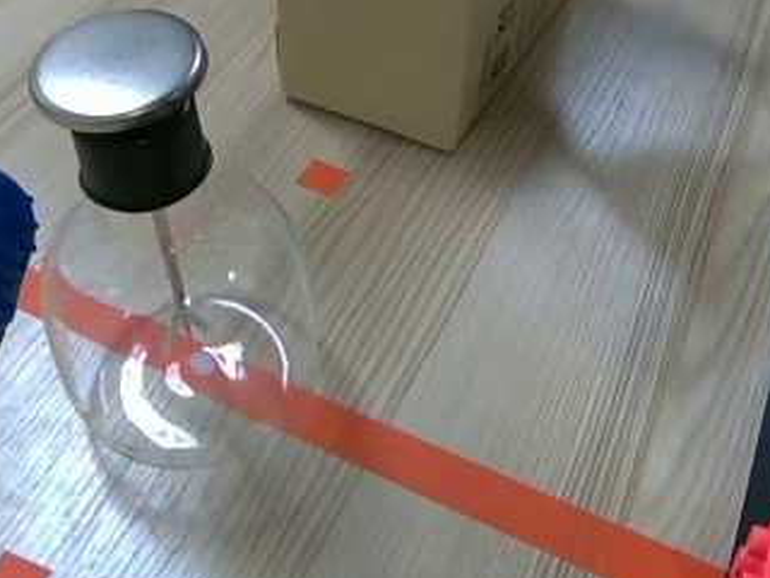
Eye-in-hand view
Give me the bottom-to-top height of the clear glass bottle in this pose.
15.4 cm.
